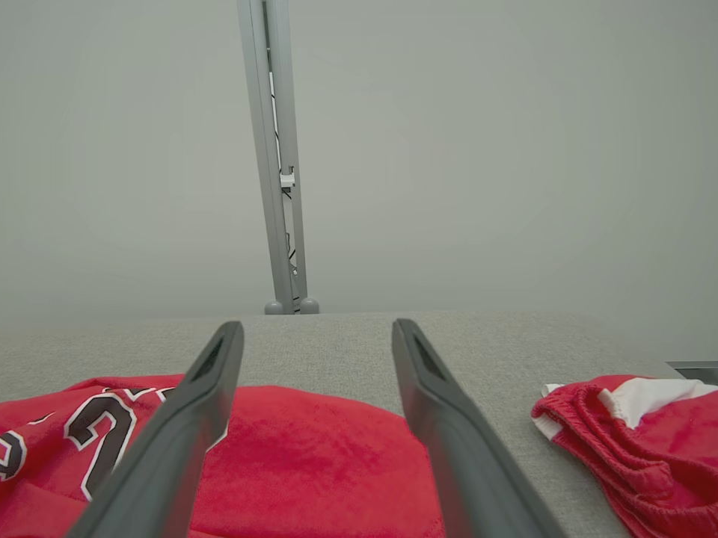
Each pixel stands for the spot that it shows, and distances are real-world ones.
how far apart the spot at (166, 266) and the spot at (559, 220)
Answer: roughly 74.7 cm
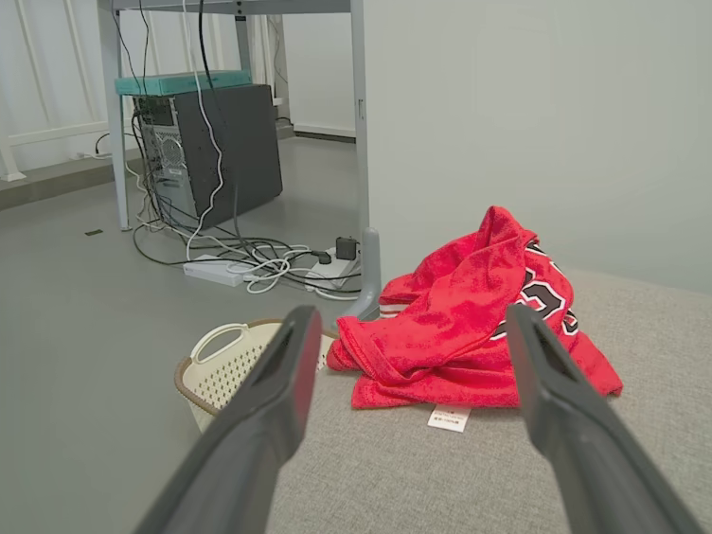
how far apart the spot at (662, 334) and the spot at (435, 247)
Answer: roughly 60.1 cm
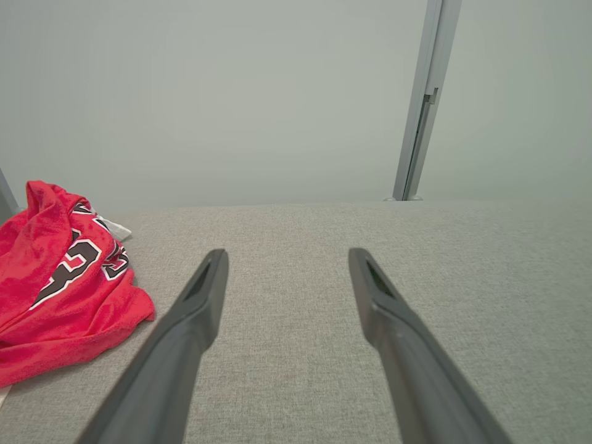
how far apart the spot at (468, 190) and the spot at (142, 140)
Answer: roughly 82.7 cm
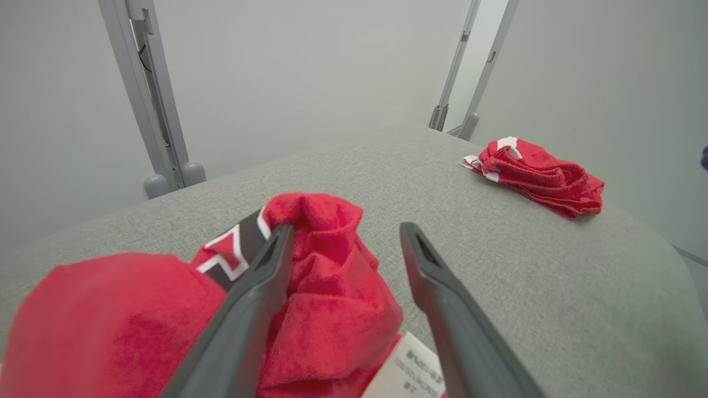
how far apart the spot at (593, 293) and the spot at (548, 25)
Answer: roughly 89.2 cm
